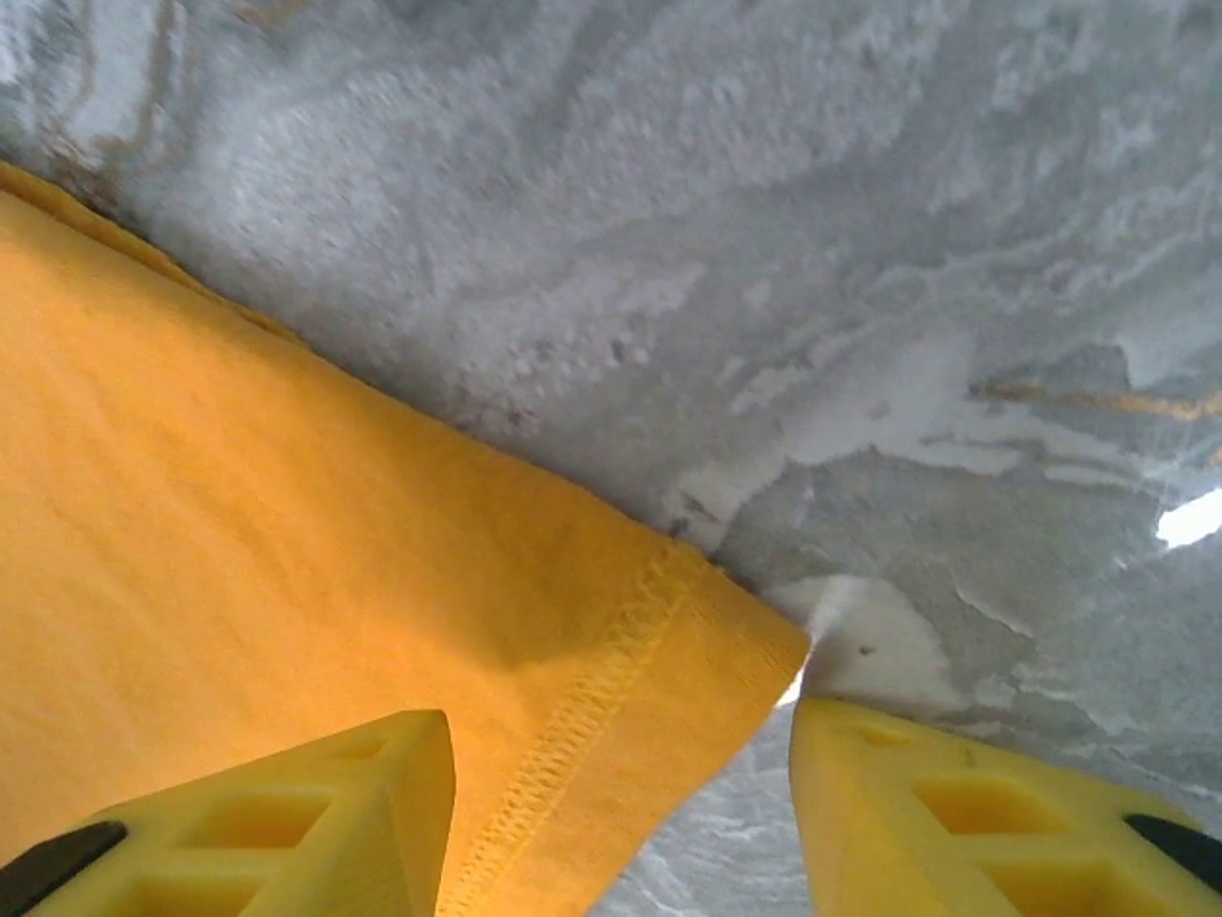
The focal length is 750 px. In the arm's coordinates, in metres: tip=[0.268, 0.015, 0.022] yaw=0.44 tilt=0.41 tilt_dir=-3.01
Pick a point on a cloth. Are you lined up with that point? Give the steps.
Cloth: at (260, 558)
Spot straight below the gripper: (643, 705)
Gap right in the picture ≈ -0.065 m
Gap up in the picture ≈ 0.012 m
Picture right, in the arm's axes = (cos(yaw), sin(yaw)) = (cos(0.44), sin(0.44)) = (0.905, 0.426)
Picture up, in the arm's axes = (-sin(yaw), cos(yaw)) = (-0.426, 0.905)
Move = gap right × picture right + gap up × picture up = -0.065 × (0.905, 0.426) + 0.012 × (-0.426, 0.905) = (-0.064, -0.017) m
New position = tip + move = (0.268, 0.015) + (-0.064, -0.017) = (0.204, -0.002) m
Length of the move = √((-0.064)² + (-0.017)²) = 0.066 m
Lined up (within 0.02 m)? 0.066 ≥ 0.02, so no
